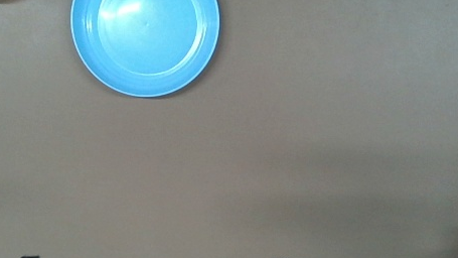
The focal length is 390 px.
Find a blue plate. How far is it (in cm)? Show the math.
Pixel: (144, 8)
Edge pixels: (71, 20), (218, 20)
Size in the image = 218 - 71 = 147 px
Real size ≈ 19.7 cm
Distance = focal length × real size / size in the image = 390 × 19.7 / 147 = 52.3 cm
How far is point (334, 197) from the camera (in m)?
0.573
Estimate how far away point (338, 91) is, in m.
0.548
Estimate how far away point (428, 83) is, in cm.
54.3
